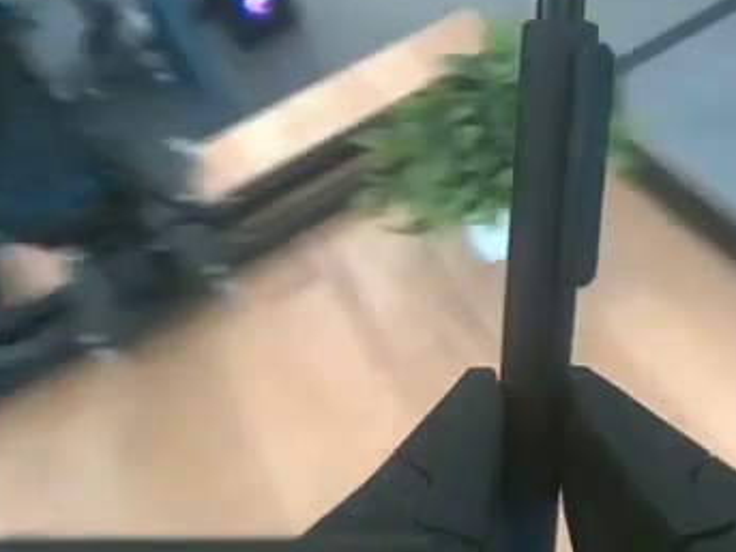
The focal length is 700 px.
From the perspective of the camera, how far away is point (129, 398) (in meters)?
0.546

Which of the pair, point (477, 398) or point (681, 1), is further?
point (681, 1)

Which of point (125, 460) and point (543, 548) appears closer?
point (543, 548)

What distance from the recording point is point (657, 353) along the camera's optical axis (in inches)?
16.67

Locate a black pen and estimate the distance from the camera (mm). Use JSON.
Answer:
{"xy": [539, 196], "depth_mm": 97}

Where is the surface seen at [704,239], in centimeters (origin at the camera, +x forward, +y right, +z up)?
(46.4, 23.7, 2.6)

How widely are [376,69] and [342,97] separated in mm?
50

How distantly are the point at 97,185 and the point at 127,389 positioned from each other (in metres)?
0.157

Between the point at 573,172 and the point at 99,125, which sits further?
the point at 99,125

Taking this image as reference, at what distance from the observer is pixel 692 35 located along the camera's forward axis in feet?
6.451

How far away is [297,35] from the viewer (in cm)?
271.2

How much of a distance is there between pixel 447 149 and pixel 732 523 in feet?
1.258

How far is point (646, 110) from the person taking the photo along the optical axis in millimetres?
1828

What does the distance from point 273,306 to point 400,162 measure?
17.4cm

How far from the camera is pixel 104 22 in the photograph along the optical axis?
2.772 metres

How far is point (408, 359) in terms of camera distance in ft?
1.588

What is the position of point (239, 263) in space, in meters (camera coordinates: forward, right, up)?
(0.596, -0.104, 0.010)

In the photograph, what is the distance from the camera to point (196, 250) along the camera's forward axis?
1.910 feet
